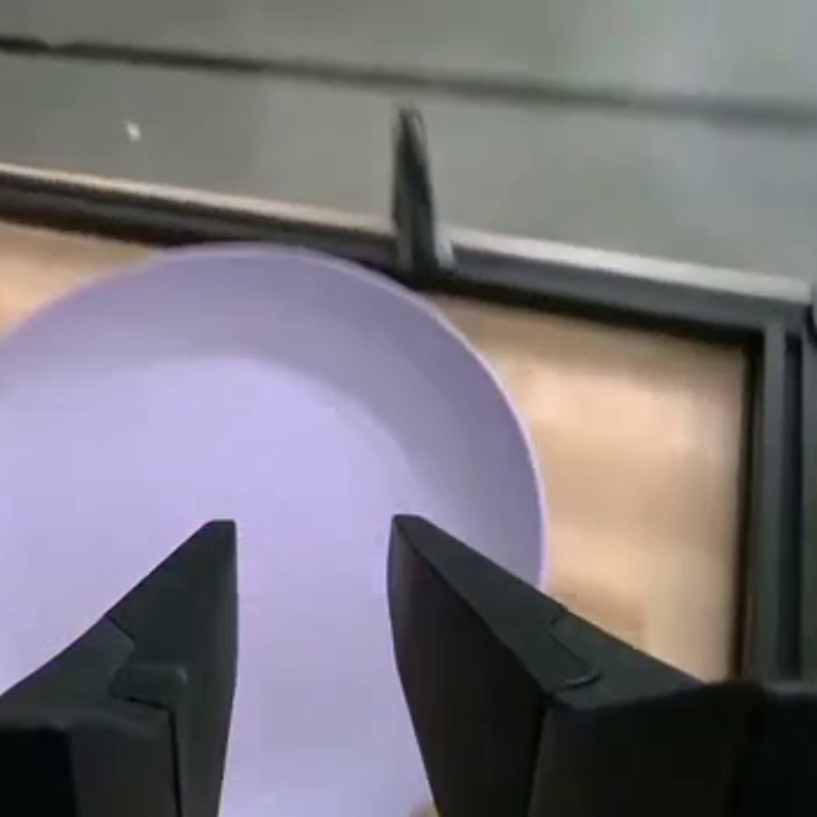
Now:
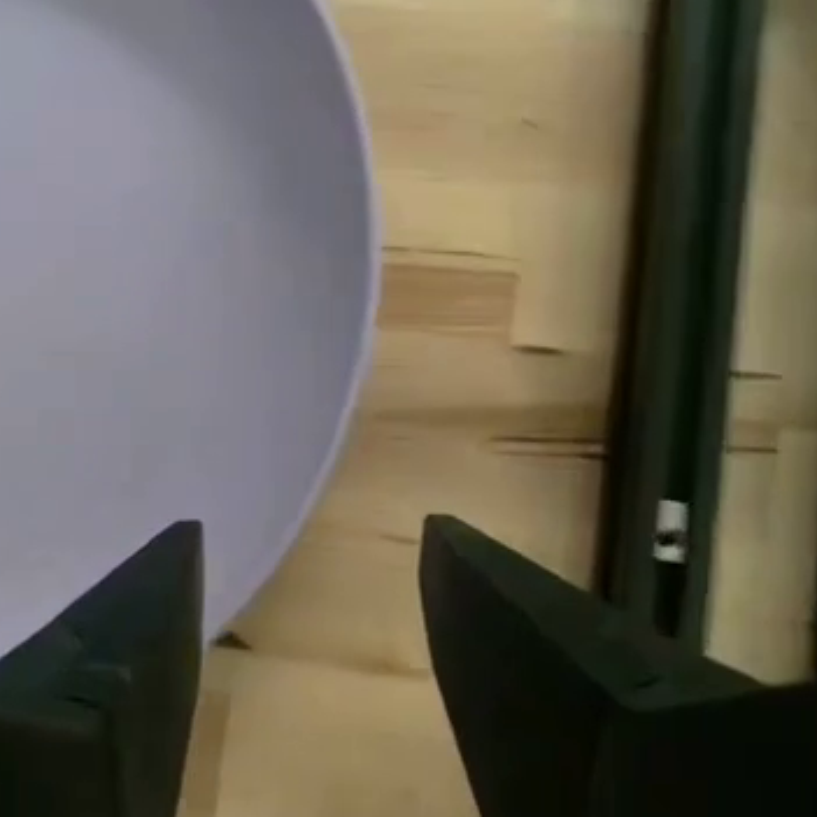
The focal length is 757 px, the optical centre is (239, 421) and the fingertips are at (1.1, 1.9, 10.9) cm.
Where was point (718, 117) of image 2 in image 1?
[794, 529]
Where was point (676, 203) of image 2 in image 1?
[768, 580]
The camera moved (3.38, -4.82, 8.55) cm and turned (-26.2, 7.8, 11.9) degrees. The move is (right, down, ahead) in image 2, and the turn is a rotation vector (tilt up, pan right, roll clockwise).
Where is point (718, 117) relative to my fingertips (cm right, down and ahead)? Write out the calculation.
In image 1: (794, 529)
Lens distortion: too large to triangulate
Depth ≈ 17.8 cm
Right of the camera ≈ 11.4 cm
Down from the camera ≈ -7.3 cm
Offset = (right, down, depth) - fingertips = (11.4, -7.3, 17.8) - (1.1, 1.9, 10.9) = (10.3, -9.2, 6.9) cm
Between the fingers? no
